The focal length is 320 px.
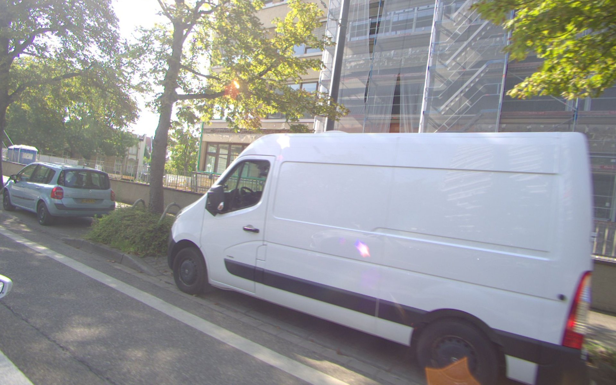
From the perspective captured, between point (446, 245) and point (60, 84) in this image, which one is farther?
point (60, 84)

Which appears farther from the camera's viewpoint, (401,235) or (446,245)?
(401,235)

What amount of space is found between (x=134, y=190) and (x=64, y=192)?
6.27 metres

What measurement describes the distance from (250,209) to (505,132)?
2954 millimetres

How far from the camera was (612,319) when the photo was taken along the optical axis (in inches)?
225

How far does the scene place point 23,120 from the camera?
38.4 meters

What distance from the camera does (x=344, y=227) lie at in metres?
3.51

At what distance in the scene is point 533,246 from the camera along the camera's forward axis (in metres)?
2.69

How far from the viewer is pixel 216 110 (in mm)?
9153

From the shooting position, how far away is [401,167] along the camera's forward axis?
3.32 metres

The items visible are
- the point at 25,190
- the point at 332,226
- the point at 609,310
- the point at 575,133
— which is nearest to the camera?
the point at 575,133

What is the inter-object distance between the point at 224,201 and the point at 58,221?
7.18m

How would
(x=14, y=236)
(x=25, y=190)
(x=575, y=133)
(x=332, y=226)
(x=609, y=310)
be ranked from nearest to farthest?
1. (x=575, y=133)
2. (x=332, y=226)
3. (x=609, y=310)
4. (x=14, y=236)
5. (x=25, y=190)

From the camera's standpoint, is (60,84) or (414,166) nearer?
(414,166)

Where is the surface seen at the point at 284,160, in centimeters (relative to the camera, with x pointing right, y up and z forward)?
(-32, 49, 400)

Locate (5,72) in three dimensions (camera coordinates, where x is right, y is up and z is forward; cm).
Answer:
(-1104, 450, 1149)

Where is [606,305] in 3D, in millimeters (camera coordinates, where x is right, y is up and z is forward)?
(5707, -1928, 6081)

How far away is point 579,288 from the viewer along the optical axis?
8.27 ft

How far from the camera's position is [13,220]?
8.32 meters

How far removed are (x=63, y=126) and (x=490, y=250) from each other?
50.3 m

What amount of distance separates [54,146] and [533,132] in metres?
61.8

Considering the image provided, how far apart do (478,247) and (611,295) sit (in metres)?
5.48

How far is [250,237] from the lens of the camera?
410 cm
